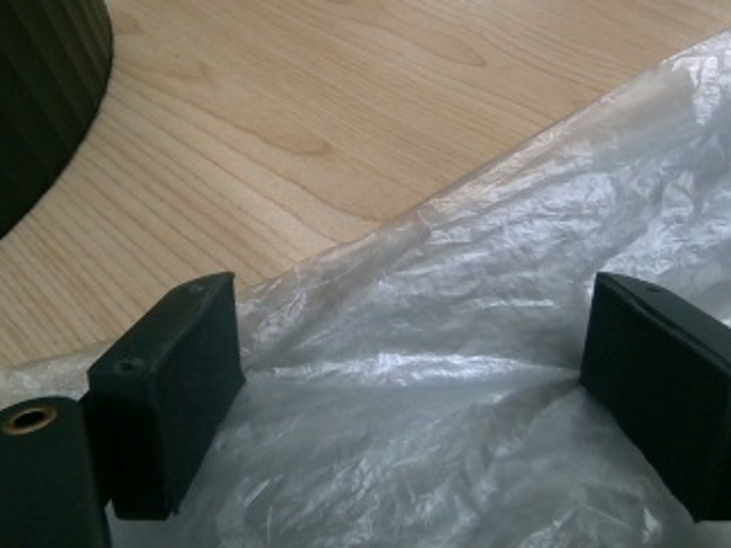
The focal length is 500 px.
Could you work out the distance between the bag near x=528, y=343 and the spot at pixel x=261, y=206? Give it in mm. 72 mm
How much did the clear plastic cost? I can't tell its price from the photo.
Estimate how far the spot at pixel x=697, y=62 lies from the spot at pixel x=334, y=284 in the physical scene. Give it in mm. 127 mm
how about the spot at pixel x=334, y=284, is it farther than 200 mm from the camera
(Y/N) N
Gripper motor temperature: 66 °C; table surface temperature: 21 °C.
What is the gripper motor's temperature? The gripper motor's temperature is 66 °C.
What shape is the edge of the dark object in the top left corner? Its visible edge is curved, as if the object were round.
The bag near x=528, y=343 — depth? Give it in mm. 104 mm
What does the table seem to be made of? The table seems to be made of light wood or a wood-look laminate.
